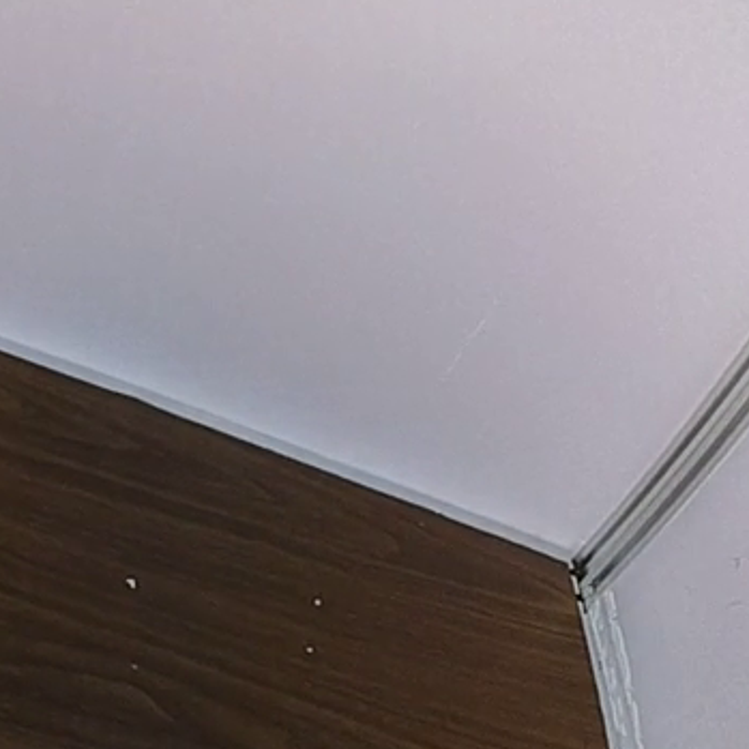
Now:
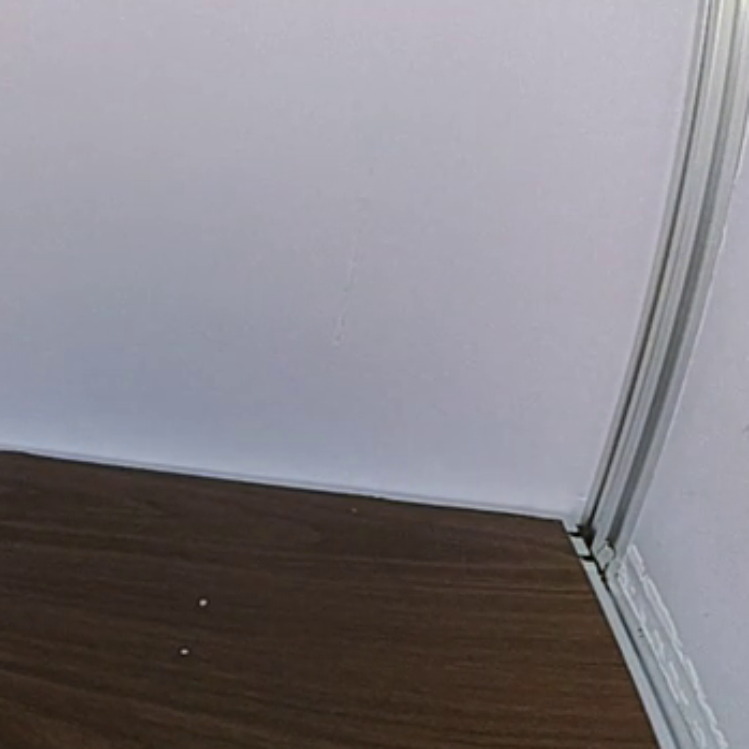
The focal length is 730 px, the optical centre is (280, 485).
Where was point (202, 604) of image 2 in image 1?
[317, 603]
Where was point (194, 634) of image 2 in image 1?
[314, 633]
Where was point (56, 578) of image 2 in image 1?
[197, 559]
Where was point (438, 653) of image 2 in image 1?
[482, 676]
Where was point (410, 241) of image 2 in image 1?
[537, 323]
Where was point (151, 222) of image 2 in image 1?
[325, 235]
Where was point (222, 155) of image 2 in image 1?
[411, 201]
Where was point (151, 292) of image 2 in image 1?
[303, 295]
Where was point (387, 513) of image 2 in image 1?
[445, 532]
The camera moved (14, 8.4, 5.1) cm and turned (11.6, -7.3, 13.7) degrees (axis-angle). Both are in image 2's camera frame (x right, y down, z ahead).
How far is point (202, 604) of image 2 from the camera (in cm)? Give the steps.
Match in image 1: (317, 603)
Lens distortion: small
Corrected for the turn = (317, 603) rotated by (-11.6, 7.3, -13.7) degrees = (463, 739)
Shift in x = 463 - 202 = 261 px
Pixels from centre = 463 - 280 = 183 px
Depth = (focal length * move right - pixels from centre * move ahead) / shift = (730 * 14 - 183 * 5.1) / 261 = (10220 - 933.3) / 261 = 9286.7 / 261 = 35.6 cm
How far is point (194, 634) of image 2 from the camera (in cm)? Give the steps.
Match in image 1: (314, 633)
Lens distortion: small
Corrected for the turn = (314, 633) rotated by (-11.6, 7.3, -13.7) degrees = (469, 773)
Shift in x = 469 - 194 = 275 px
Pixels from centre = 469 - 280 = 189 px
Depth = (focal length * move right - pixels from centre * move ahead) / shift = (730 * 14 - 189 * 5.1) / 275 = (10220 - 963.9) / 275 = 9256.1 / 275 = 33.7 cm
